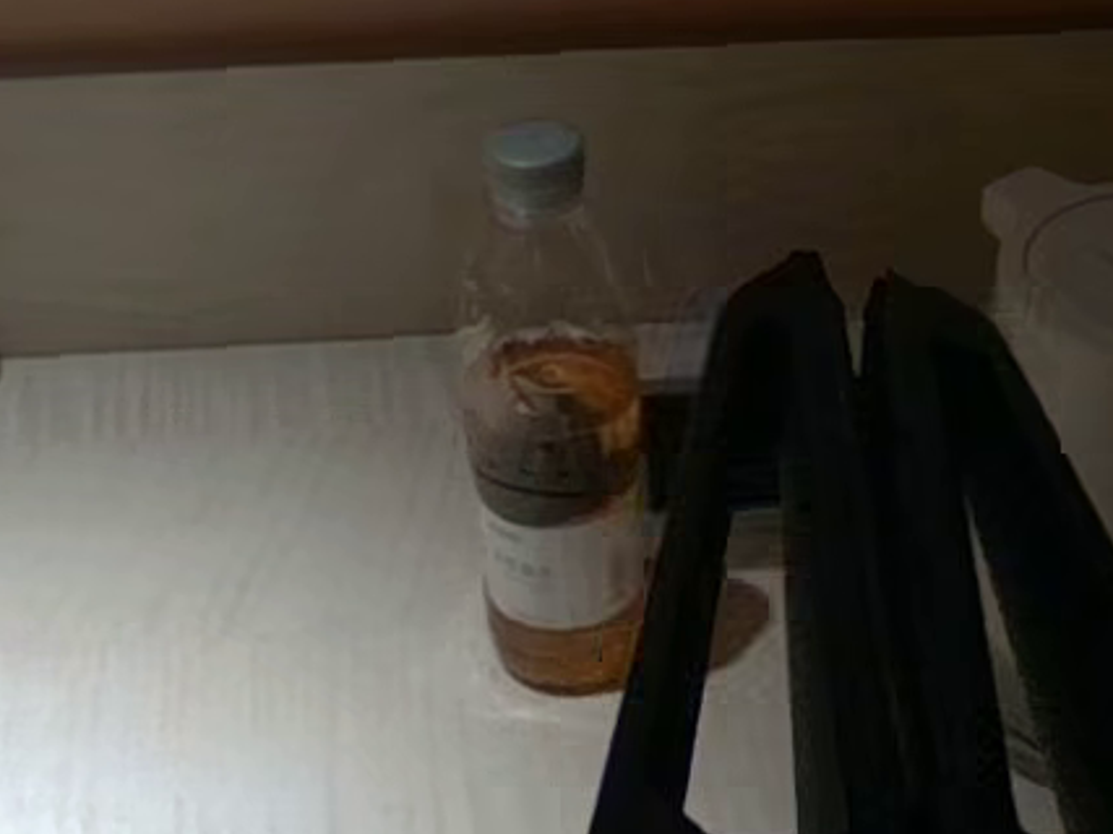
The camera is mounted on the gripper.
Grasp planning: width of the small bottle at x=548, y=342 in mm?

roughly 61 millimetres

What's the distance from my viewpoint to the small bottle at x=548, y=342 in mm?

roughly 555 millimetres

